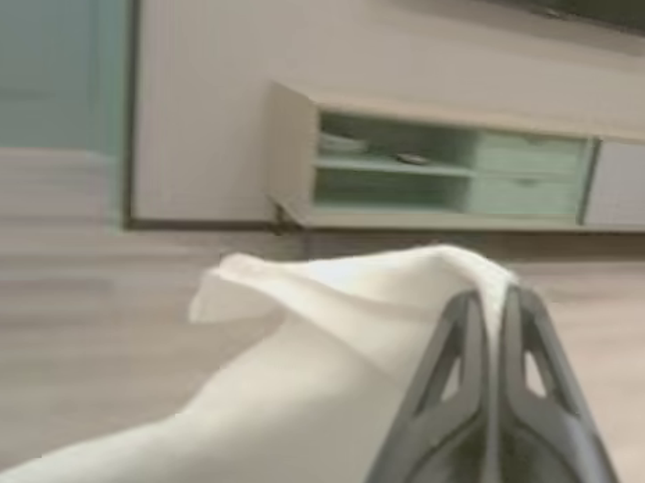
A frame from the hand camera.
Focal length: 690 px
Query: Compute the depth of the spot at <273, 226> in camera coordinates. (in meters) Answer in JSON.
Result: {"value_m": 2.43}
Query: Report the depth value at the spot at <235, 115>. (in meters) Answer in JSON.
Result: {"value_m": 2.27}
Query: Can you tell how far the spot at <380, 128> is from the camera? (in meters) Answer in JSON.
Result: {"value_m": 2.14}
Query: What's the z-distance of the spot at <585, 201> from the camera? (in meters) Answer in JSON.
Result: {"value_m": 2.32}
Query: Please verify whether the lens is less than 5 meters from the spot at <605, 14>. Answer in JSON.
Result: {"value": true}
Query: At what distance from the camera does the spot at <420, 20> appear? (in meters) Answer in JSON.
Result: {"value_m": 2.33}
